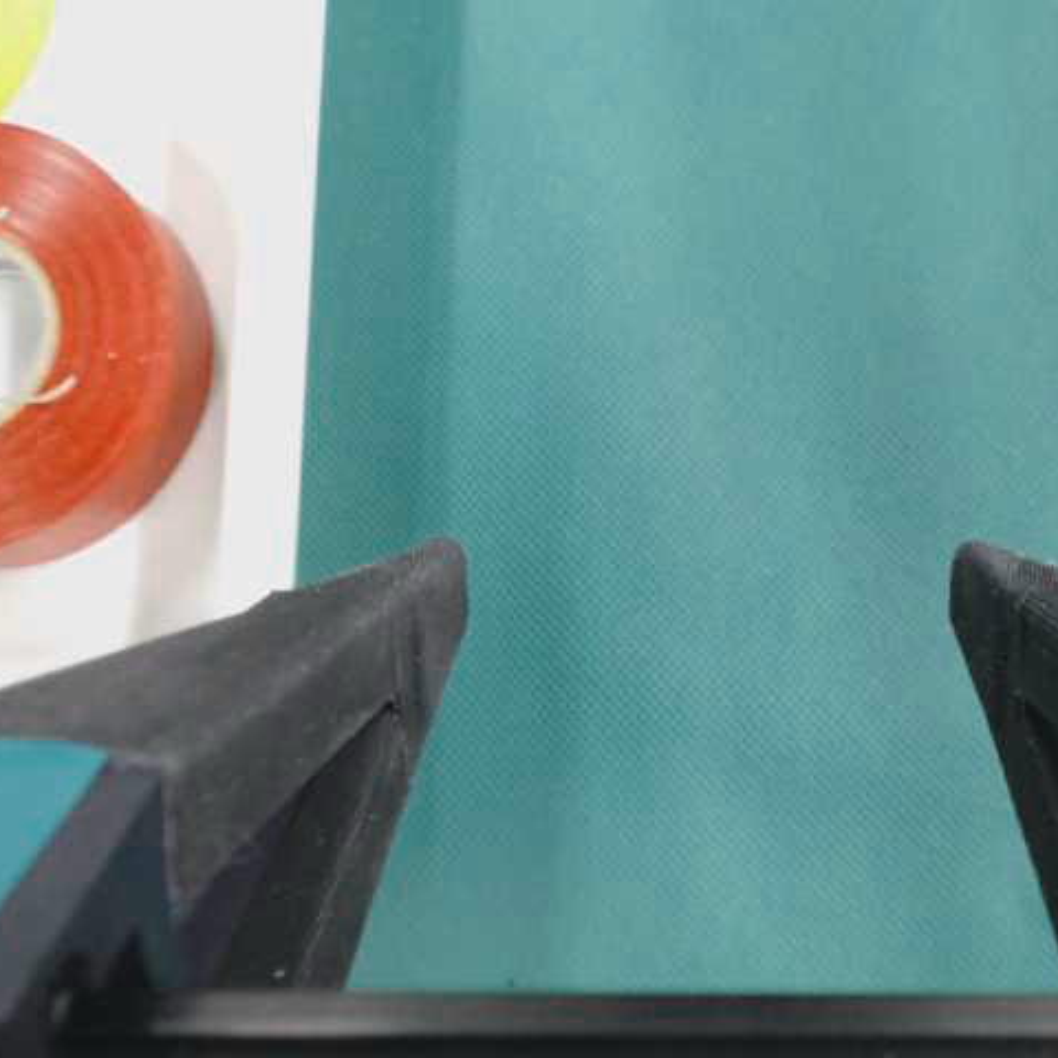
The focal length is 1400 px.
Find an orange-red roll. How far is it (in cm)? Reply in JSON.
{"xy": [76, 463], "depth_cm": 22.9}
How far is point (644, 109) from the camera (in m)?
0.252
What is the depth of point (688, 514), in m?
0.240
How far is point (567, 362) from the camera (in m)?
0.245
